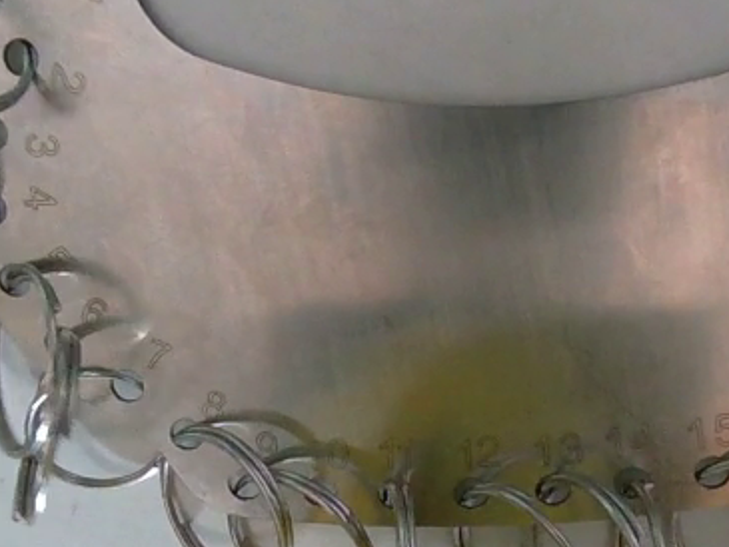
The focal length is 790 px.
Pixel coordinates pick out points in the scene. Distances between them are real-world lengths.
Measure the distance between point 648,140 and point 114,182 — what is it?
6.3 cm

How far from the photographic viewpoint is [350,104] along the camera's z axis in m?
0.09

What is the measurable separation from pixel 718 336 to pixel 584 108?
0.03 m

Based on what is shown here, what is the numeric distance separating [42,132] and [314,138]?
3.3 centimetres

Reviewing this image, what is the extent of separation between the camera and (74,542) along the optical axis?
110 mm

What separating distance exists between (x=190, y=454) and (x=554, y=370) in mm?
49

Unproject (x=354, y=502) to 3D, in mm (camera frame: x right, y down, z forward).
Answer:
(-1, 29, 100)

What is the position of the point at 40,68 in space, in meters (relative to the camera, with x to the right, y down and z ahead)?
(-0.038, -0.024, 0.096)

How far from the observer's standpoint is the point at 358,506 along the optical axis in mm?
100

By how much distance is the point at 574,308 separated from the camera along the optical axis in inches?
3.65

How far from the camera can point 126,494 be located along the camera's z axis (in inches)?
4.21

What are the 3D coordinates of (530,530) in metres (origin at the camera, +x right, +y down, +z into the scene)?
(0.022, 0.033, 0.100)

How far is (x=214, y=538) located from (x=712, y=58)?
8.6 cm

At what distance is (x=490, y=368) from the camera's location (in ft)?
0.31

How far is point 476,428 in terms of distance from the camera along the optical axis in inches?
3.83

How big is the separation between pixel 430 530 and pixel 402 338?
0.03 meters

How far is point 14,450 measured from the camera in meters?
0.11

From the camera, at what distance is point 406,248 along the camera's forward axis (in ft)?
0.31
